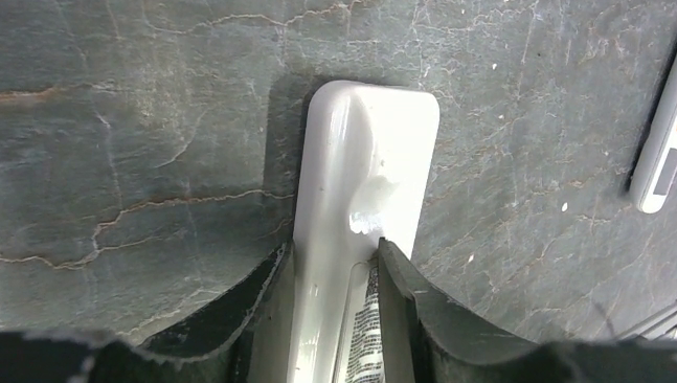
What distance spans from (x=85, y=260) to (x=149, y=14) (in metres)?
0.063

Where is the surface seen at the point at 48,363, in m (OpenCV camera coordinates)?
(-0.021, 0.013, 0.033)

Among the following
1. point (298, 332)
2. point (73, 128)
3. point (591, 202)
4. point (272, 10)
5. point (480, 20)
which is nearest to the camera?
point (73, 128)

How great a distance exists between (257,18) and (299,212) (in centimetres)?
5.9

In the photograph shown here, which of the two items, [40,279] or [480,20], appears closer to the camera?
[40,279]

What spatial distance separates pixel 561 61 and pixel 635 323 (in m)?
0.418

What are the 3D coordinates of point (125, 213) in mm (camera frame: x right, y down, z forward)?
(-56, 6, 117)

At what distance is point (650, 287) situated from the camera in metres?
0.499

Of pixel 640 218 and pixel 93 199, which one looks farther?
pixel 640 218

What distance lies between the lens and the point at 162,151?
0.119 metres

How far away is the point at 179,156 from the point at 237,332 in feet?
0.199

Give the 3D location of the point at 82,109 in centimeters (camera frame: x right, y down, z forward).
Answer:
(-5.9, -1.9, 10.4)

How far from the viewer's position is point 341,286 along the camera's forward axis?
15.0 cm

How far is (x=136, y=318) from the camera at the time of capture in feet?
0.420

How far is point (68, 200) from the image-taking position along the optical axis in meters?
0.108

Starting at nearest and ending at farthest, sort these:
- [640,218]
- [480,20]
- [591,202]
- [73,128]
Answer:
[73,128], [480,20], [591,202], [640,218]

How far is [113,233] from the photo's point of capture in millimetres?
117

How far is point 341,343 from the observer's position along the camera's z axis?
15.8 cm

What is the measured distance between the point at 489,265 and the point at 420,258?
0.207ft

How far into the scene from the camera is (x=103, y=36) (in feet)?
0.337

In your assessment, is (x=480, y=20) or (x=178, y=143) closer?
(x=178, y=143)

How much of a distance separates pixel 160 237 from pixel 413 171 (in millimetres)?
83

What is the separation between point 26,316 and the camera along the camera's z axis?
0.110 m
